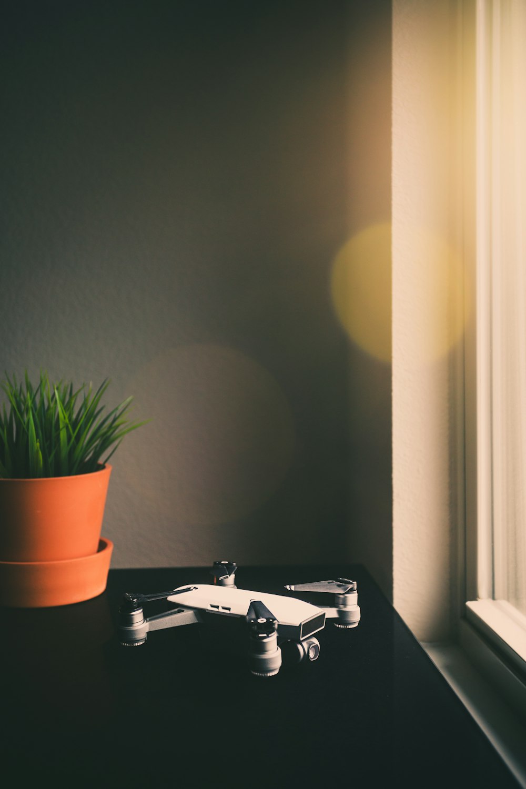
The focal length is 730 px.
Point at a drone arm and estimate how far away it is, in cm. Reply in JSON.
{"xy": [154, 623], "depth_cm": 45.3}
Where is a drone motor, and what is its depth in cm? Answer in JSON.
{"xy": [262, 640], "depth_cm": 41.0}
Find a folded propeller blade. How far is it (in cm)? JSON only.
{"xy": [148, 598], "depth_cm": 47.7}
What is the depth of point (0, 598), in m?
0.524
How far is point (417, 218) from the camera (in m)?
0.576
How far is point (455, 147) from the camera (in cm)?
57.8
